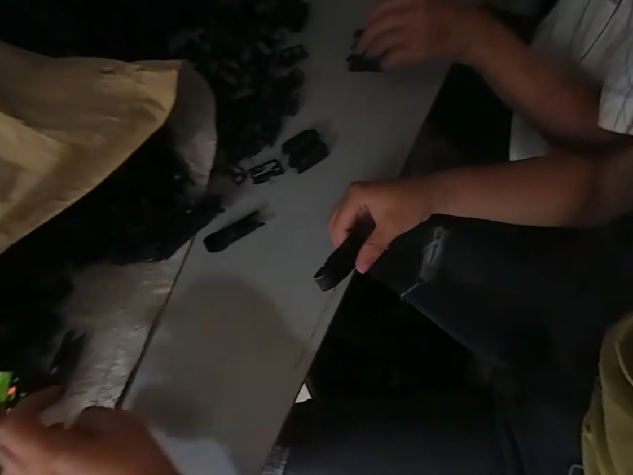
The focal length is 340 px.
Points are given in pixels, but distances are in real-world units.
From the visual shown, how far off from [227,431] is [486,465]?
0.28m

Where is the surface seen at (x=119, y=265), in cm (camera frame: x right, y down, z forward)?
(-21.6, 3.1, 37.8)

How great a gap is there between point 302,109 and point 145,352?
0.34 meters

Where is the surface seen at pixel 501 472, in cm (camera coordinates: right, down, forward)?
(19.9, 25.2, 36.9)

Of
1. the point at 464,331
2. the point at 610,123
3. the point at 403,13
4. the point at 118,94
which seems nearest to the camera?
the point at 118,94

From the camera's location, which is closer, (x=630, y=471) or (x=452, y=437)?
(x=630, y=471)

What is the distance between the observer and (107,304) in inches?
14.45

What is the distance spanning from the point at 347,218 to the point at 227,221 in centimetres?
14.6

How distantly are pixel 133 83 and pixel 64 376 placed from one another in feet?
0.95

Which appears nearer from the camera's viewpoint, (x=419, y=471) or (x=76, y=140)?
(x=76, y=140)

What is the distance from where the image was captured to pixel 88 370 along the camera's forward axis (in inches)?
13.50

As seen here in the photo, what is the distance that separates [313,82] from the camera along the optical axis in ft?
1.55

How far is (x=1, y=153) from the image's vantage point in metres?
0.24

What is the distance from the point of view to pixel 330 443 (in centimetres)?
41.8

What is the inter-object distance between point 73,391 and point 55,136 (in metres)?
0.24

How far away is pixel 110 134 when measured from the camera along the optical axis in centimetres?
27.2

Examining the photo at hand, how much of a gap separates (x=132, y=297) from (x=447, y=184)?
0.34 m

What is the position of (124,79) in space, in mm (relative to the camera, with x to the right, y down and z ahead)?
(-158, -130, 283)

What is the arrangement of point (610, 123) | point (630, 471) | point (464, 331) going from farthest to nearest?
point (464, 331)
point (610, 123)
point (630, 471)

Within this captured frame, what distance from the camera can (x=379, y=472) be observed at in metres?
0.39

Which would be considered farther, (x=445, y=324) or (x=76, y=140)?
(x=445, y=324)

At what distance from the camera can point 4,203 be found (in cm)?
23.9

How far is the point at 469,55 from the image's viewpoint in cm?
38.3
